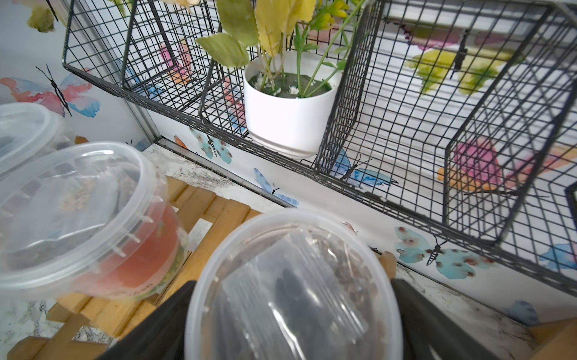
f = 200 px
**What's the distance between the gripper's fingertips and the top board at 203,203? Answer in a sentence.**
The separation between the fingertips and the top board at 203,203 measures 105 millimetres.

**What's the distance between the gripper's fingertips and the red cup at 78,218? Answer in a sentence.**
The separation between the fingertips and the red cup at 78,218 measures 99 millimetres.

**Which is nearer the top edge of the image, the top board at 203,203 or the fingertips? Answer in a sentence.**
The top board at 203,203 is closer to the top edge than the fingertips.

